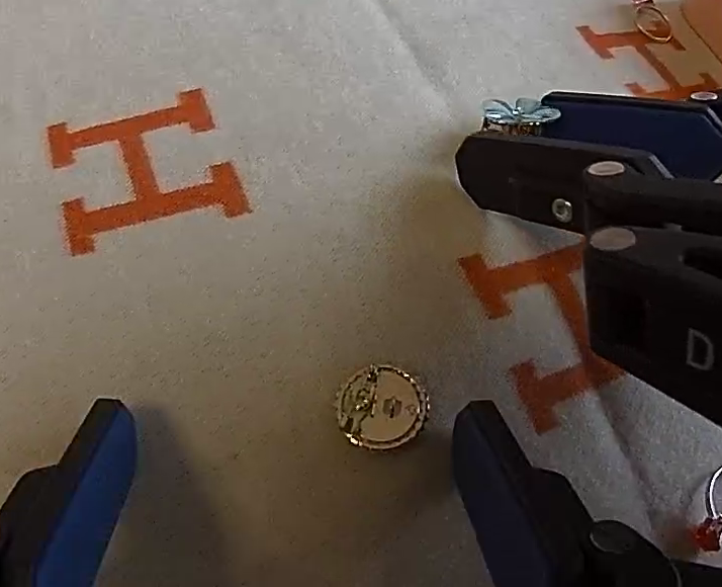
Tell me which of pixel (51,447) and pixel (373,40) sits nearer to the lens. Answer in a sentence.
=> The nearer one is pixel (51,447).
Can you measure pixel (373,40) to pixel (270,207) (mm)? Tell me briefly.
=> Roughly 68 millimetres.
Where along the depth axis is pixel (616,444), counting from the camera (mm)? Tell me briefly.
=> About 131 millimetres from the camera.
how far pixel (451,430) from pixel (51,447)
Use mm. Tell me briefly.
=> Best guess: 85 millimetres.
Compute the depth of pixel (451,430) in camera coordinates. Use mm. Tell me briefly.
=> Estimated at 129 millimetres.
